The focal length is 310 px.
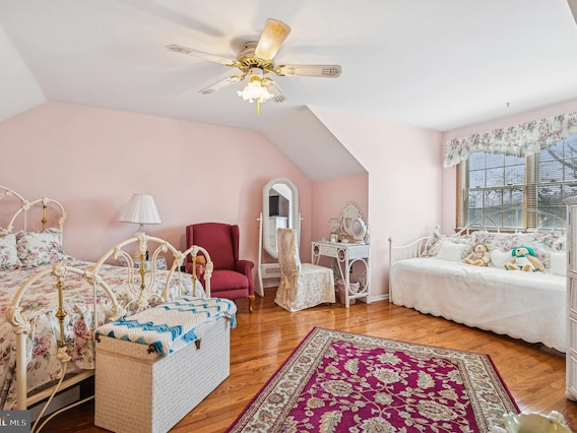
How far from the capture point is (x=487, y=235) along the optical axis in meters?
3.73

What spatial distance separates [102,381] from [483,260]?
3721 millimetres

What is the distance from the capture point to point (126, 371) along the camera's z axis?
154 centimetres

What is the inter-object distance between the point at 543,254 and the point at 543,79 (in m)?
1.68

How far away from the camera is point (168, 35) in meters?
2.09

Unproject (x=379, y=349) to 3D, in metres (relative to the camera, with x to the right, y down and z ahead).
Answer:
(0.77, 1.12, 2.60)

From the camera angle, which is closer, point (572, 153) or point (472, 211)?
point (572, 153)

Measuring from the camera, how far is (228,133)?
432 centimetres

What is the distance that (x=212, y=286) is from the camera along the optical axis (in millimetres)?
3228

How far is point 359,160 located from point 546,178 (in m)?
2.06

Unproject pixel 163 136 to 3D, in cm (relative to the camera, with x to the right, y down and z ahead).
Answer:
(-161, -102, 390)

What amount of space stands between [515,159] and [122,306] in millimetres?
4407

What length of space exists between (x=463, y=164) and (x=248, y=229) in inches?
125

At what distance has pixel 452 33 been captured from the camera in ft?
6.83

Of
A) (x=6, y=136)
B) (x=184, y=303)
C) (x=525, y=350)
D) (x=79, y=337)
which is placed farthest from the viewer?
(x=6, y=136)

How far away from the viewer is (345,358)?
2.42 m

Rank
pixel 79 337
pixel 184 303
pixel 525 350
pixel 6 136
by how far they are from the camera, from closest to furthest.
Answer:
pixel 79 337
pixel 184 303
pixel 525 350
pixel 6 136

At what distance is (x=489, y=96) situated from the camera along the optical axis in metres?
3.15

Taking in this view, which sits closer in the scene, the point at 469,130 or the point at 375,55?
the point at 375,55

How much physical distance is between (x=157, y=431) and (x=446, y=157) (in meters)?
4.47

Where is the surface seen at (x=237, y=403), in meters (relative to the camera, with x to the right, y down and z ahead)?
(-0.31, 1.14, 1.87)

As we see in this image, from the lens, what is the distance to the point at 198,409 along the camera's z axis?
180 centimetres

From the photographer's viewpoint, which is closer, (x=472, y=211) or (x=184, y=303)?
(x=184, y=303)
